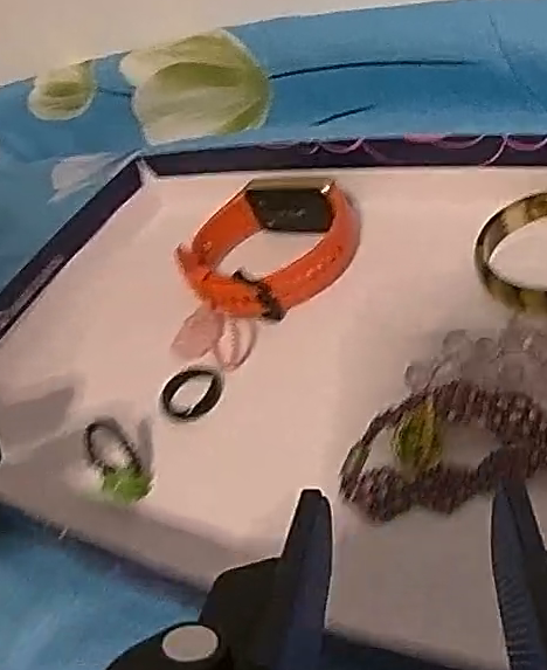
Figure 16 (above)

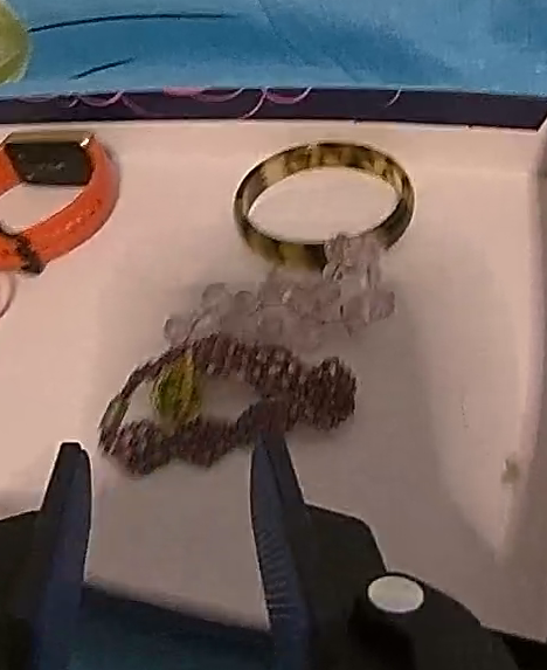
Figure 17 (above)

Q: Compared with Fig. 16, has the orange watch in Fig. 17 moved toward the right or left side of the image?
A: Left.
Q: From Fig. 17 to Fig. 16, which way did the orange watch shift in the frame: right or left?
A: Right.
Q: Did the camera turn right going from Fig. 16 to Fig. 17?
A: Yes.
